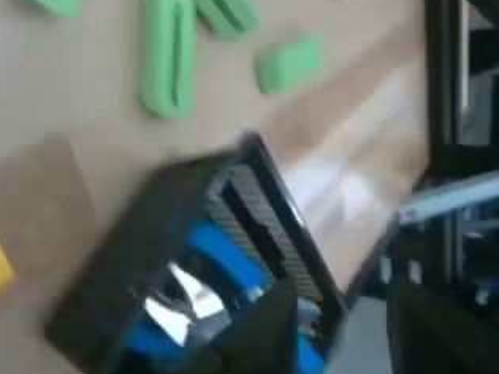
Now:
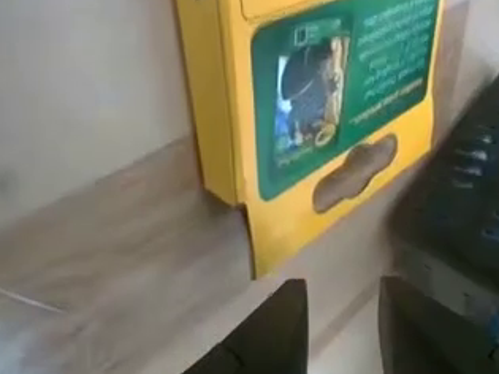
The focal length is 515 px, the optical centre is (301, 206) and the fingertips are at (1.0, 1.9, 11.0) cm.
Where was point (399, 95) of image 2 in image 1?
out of view
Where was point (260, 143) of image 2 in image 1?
out of view
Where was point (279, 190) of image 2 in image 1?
out of view
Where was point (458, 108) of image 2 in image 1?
[110, 212]
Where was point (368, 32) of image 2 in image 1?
out of view
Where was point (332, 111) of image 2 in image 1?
out of view
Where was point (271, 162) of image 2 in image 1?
out of view
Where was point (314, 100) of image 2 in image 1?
out of view
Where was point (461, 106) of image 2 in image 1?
[116, 209]
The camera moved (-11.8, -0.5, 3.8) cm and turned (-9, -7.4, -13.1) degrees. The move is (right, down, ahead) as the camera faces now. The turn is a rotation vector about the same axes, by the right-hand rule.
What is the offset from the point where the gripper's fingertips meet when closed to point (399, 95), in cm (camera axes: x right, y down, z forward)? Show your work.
Match in image 1: out of view, so can't triangulate
Depth by eye ≈ 12.5 cm
Right of the camera = (x - centre x) * depth / focal length = (399 - 301) * 12.5 / 515 = 2.4 cm
Down from the camera = (y - centre y) * depth / focal length = (95 - 206) * 12.5 / 515 = -2.7 cm
Offset = (right, down, depth) - fingertips = (2.4, -2.7, 12.5) - (1.0, 1.9, 11.0) = (1.4, -4.6, 1.5) cm
Between the fingers? no
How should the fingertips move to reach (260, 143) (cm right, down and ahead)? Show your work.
Match in image 1: out of view, so can't triangulate
Depth by eye ≈ 9.2 cm
Right of the camera = (x - centre x) * depth / focal length = (260 - 301) * 9.2 / 515 = -0.7 cm
Down from the camera = (y - centre y) * depth / focal length = (143 - 206) * 9.2 / 515 = -1.1 cm
Offset = (right, down, depth) - fingertips = (-0.7, -1.1, 9.2) - (1.0, 1.9, 11.0) = (-1.7, -3.0, -1.8) cm
Between the fingers? no
